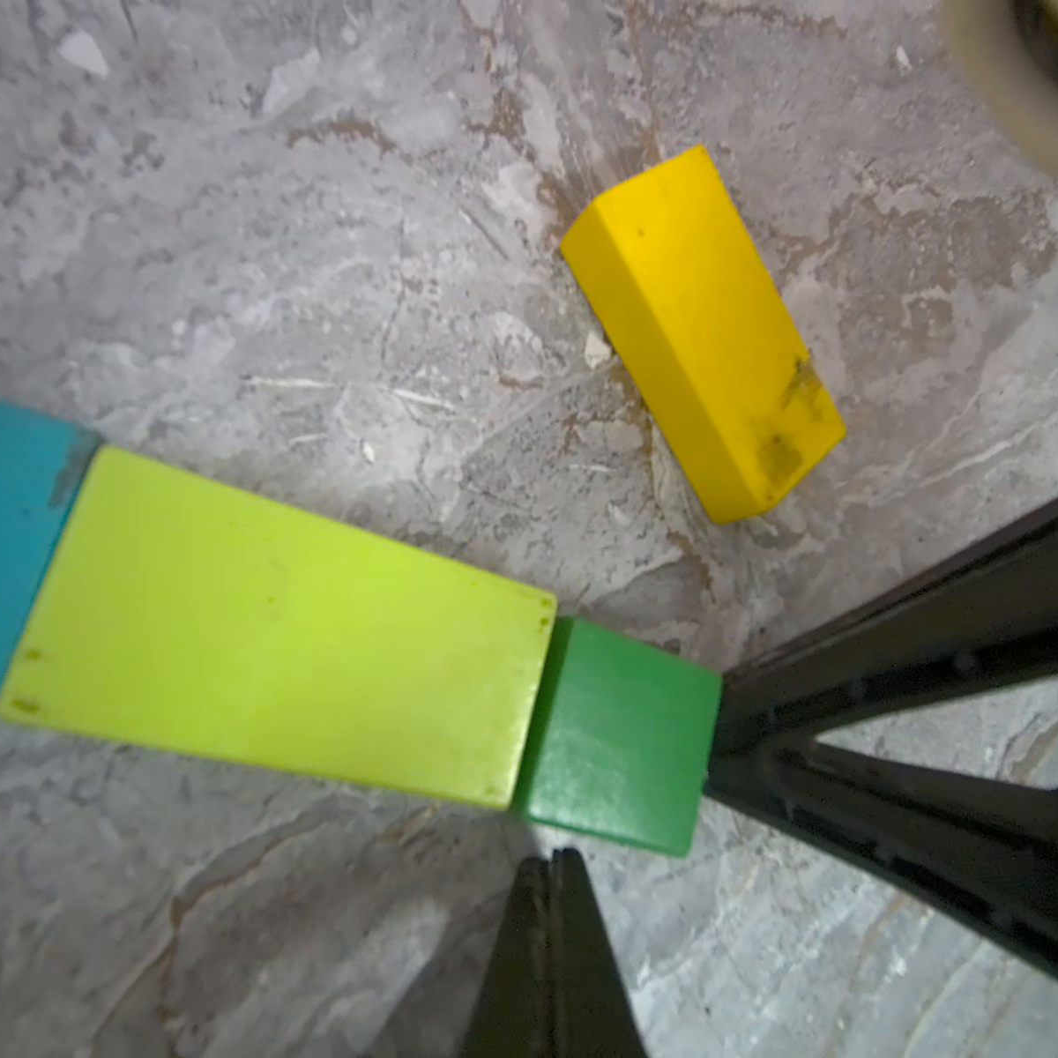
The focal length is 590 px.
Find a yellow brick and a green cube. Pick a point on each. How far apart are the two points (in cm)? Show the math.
Yellow brick: at (704, 329), depth ≈ 10.5 cm
Green cube: at (617, 742), depth ≈ 8.9 cm
Gap in the image plane ≈ 6.6 cm
Depth gap = 10.5 - 8.9 = 1.6 cm
Total distance = √(gap in the image plane² + depth gap²) = √(6.6² + 1.6²) = 6.8 cm
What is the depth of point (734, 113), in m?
0.135
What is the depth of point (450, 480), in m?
0.098
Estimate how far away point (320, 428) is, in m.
0.090
